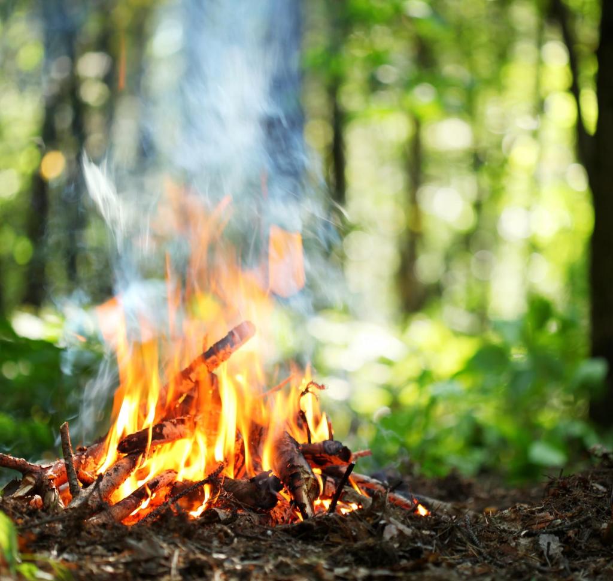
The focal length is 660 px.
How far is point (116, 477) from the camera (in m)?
3.150
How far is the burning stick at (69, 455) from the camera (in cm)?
302.3
